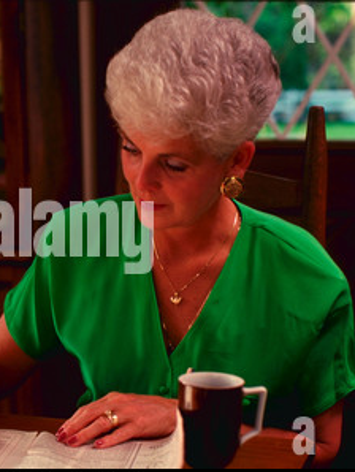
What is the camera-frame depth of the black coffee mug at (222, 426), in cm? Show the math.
Edge pixels: (222, 373), (222, 468)
True span across the line of sight ≈ 10.1 cm
Span in pixels = 468 - 373 = 95 px
Focal length ≈ 760 px
Depth = focal length · true span / span in pixels = 760 · 10.1 / 95 = 80.8 cm
